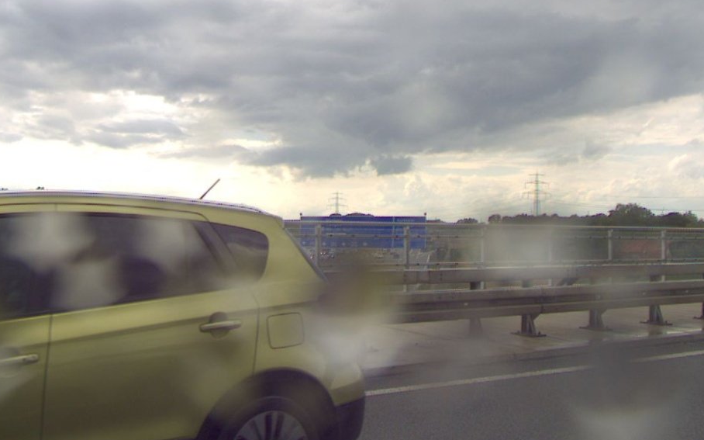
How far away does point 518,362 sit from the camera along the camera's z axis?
8.14 meters

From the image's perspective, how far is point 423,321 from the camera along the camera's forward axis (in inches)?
165

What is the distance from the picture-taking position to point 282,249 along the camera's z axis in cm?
381

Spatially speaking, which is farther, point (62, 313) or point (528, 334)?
point (528, 334)

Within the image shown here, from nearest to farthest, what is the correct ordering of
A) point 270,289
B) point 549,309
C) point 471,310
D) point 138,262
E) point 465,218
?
point 138,262, point 270,289, point 471,310, point 549,309, point 465,218

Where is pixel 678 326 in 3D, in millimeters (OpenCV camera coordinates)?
(4168, 1324, 10593)

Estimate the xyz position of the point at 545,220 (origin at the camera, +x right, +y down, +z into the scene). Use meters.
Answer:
(3.60, 0.00, 15.16)

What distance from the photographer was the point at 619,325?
10.3 m

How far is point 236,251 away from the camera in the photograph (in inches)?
160

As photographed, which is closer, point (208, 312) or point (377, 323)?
point (208, 312)

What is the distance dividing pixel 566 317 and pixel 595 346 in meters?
1.59

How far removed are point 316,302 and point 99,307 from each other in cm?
114

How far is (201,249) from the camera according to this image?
3977mm

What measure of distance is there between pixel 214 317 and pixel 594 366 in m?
7.78

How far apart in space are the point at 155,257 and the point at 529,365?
208 inches

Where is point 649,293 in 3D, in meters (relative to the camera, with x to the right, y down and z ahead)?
(3.96, 0.96, 11.02)

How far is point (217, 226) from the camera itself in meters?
3.78

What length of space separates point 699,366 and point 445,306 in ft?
16.5

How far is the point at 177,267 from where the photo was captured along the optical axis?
461 centimetres

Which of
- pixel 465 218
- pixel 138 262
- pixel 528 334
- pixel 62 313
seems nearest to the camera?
pixel 62 313

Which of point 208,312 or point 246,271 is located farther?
point 246,271

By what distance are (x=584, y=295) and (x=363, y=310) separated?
6754 mm

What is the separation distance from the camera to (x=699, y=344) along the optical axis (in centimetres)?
982
